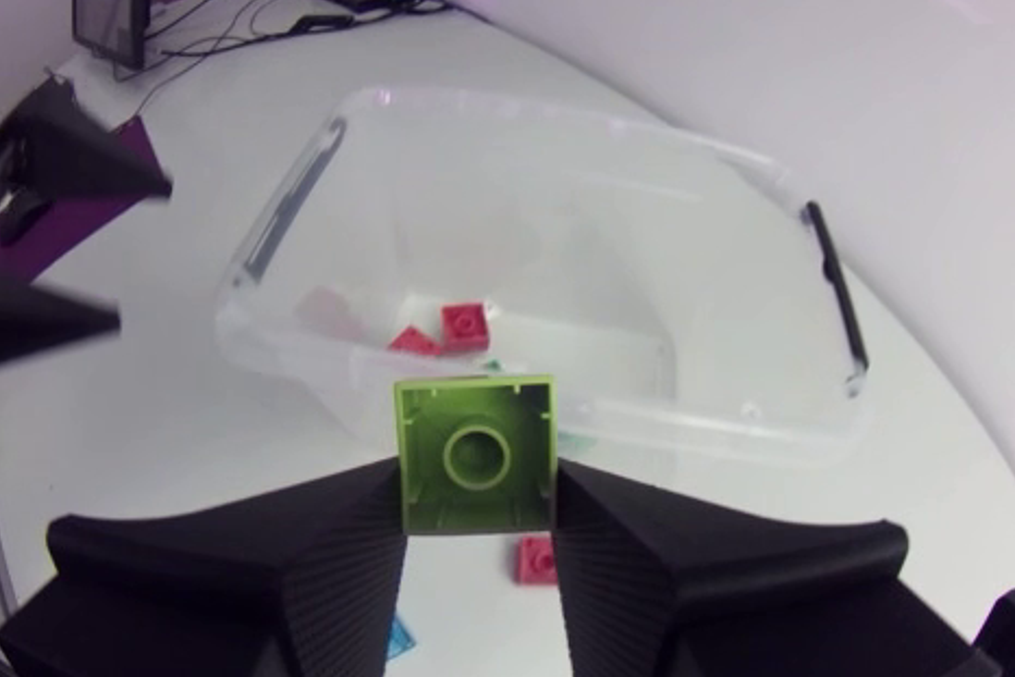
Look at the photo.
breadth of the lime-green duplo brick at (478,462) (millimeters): 32
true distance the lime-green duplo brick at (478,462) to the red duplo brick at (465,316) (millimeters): 263
